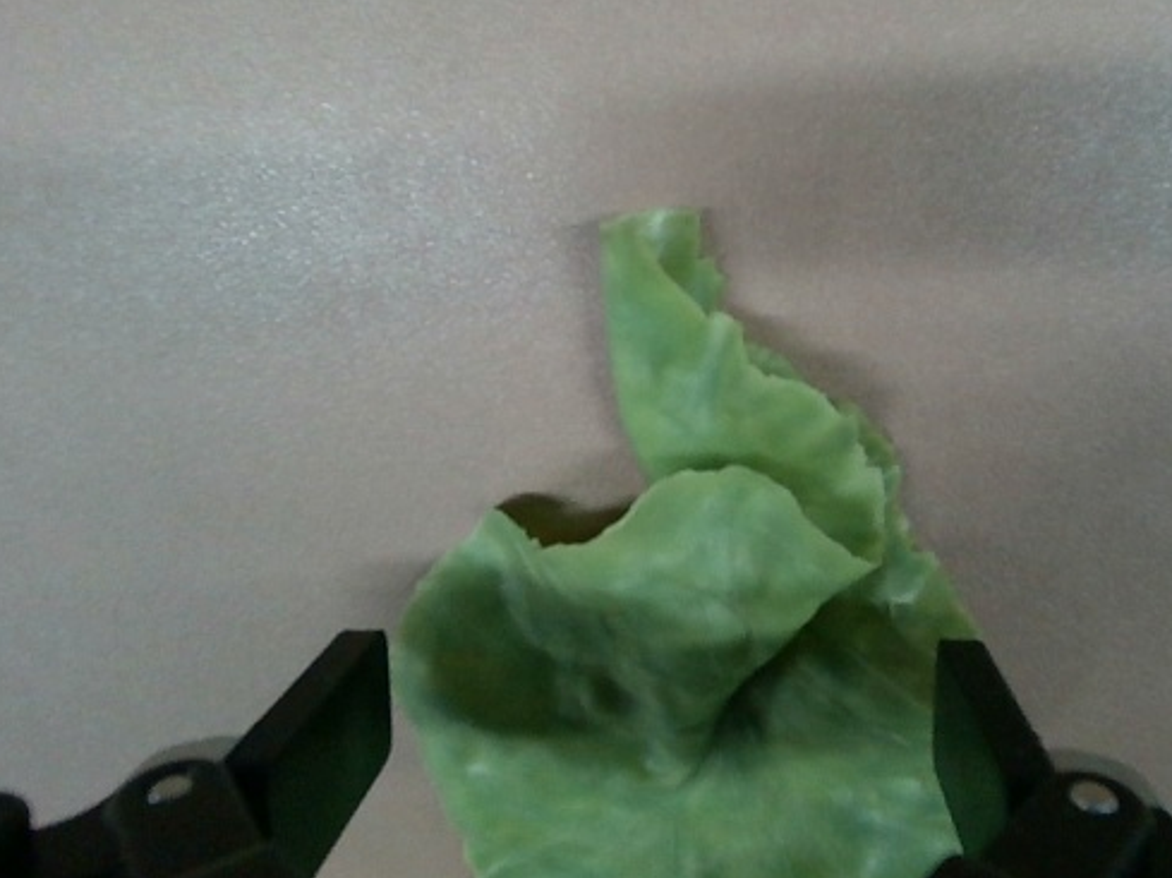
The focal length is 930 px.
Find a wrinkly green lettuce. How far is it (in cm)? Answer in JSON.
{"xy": [679, 704], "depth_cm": 15.3}
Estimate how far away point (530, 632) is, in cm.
15.6
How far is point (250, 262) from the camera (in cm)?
15.7
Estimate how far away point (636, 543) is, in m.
0.14
